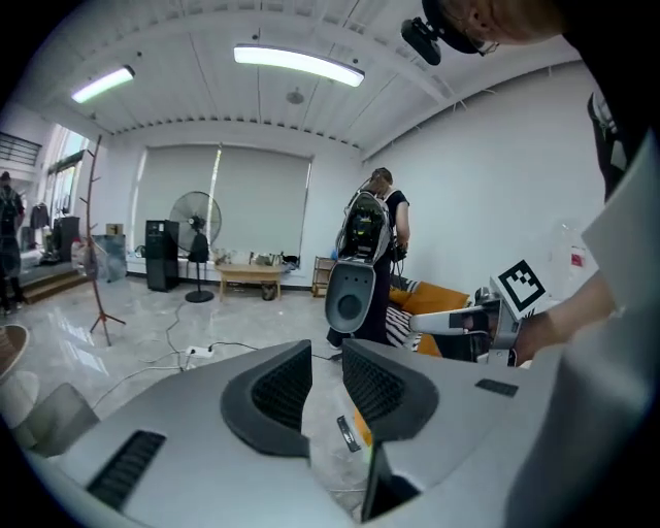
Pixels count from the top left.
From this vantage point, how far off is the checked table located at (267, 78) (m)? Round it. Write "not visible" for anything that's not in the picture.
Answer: not visible
Depth reading at the person located at (401, 219) (m)? Round it. Write "not visible" for anything that's not in the picture.
Answer: 1.0 meters
